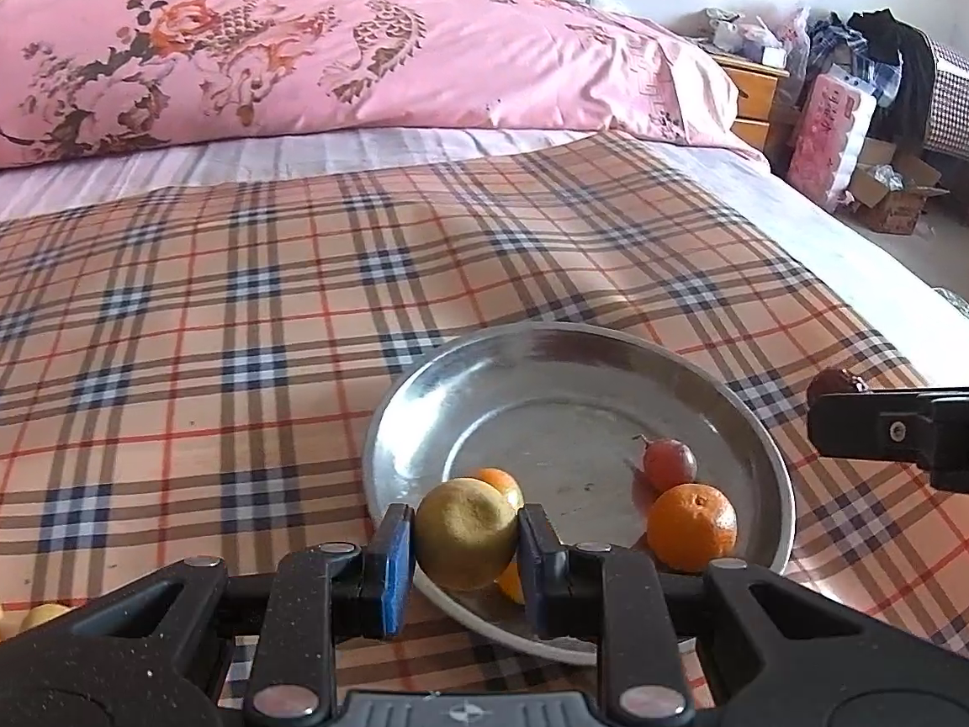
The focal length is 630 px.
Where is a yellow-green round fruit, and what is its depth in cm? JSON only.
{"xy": [468, 533], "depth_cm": 13.6}
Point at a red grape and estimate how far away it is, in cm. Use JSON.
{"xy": [669, 461], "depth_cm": 30.1}
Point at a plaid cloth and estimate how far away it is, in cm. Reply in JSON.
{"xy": [129, 358], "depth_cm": 35.6}
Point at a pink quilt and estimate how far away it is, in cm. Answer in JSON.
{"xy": [306, 47], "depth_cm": 73.1}
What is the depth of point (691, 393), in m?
0.346
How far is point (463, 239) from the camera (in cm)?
47.4
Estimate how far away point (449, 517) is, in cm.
13.9
